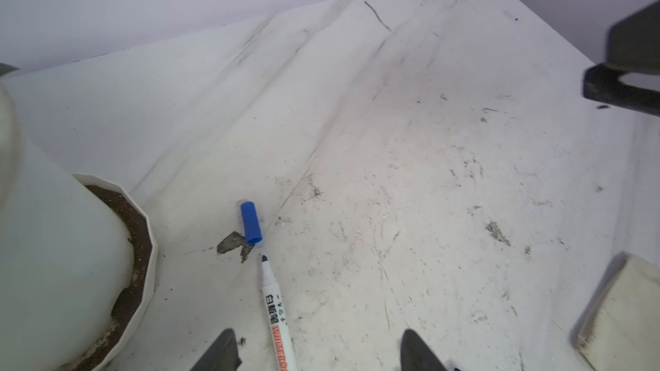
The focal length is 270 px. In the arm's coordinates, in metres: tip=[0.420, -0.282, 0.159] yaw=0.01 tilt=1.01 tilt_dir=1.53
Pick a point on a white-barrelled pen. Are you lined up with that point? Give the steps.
White-barrelled pen: pixel (279, 337)
Going straight down, the gripper lands at: (307, 355)
Gap right in the picture ≈ -0.023 m
Gap up in the picture ≈ 0.011 m
Picture right, in the arm's axes = (cos(yaw), sin(yaw)) = (cos(0.01), sin(0.01)) = (1.000, 0.010)
Picture up, in the arm's axes = (-sin(yaw), cos(yaw)) = (-0.010, 1.000)
Move = gap right * picture right + gap up * picture up = -0.023 * (1.000, 0.010) + 0.011 * (-0.010, 1.000) = (-0.023, 0.011) m
New position = tip + move = (0.420, -0.282) + (-0.023, 0.011) = (0.397, -0.271) m
Length of the move = sqrt((-0.023)^2 + 0.011^2) = 0.025 m
Lined up (within 0.02 m)? 0.025 >= 0.02, so no
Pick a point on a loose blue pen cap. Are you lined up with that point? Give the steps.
Loose blue pen cap: pixel (251, 227)
Going straight down, the gripper lands at: (307, 355)
Gap right in the picture ≈ -0.052 m
Gap up in the picture ≈ 0.091 m
Picture right, in the arm's axes = (cos(yaw), sin(yaw)) = (cos(0.01), sin(0.01)) = (1.000, 0.010)
Picture up, in the arm's axes = (-sin(yaw), cos(yaw)) = (-0.010, 1.000)
Move = gap right * picture right + gap up * picture up = -0.052 * (1.000, 0.010) + 0.091 * (-0.010, 1.000) = (-0.053, 0.090) m
New position = tip + move = (0.420, -0.282) + (-0.053, 0.090) = (0.367, -0.192) m
Length of the move = sqrt((-0.053)^2 + 0.090^2) = 0.104 m
Lined up (within 0.02 m)? 0.104 >= 0.02, so no
